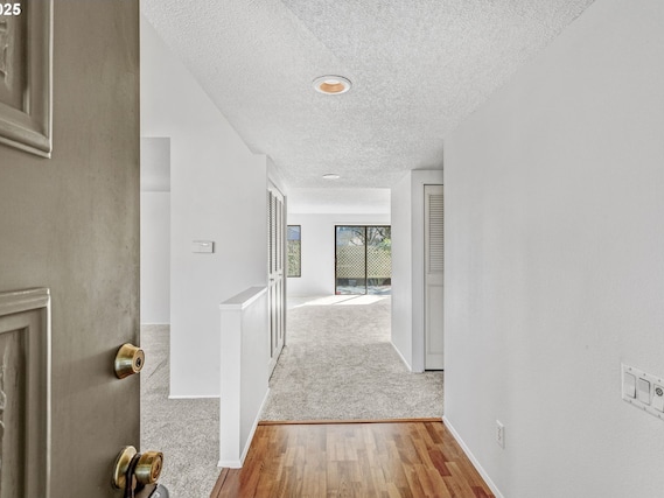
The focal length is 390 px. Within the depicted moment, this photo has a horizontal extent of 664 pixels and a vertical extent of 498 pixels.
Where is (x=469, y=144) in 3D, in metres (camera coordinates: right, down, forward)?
(0.85, -0.64, 2.37)

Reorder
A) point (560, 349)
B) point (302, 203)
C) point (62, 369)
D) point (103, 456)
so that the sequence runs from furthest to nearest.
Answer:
point (302, 203), point (560, 349), point (103, 456), point (62, 369)

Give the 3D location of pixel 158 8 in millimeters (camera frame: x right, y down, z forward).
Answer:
(-605, -837, 1373)

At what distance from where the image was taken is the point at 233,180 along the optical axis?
11.4 feet

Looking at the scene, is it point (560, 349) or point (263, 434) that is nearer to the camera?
point (560, 349)

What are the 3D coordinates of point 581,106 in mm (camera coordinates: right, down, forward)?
(871, -496, 1339)

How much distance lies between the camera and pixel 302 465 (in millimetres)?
2305

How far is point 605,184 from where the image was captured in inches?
48.1

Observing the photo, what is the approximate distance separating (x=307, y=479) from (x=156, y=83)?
336cm

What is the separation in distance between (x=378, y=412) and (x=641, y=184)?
8.17 feet

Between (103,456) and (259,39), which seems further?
(259,39)

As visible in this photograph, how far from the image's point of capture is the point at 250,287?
346 cm

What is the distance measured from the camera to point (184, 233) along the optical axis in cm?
351

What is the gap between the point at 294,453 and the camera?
2.45 meters

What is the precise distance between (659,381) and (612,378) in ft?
0.61

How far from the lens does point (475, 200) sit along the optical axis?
7.47ft

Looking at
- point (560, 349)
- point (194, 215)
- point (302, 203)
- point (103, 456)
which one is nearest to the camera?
point (103, 456)

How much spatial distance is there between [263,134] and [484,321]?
1.95 m

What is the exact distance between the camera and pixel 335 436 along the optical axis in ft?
8.70

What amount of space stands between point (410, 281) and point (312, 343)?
70.5 inches

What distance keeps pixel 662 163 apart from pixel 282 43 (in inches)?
54.0

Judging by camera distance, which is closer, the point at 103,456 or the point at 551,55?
the point at 103,456

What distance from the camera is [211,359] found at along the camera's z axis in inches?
137
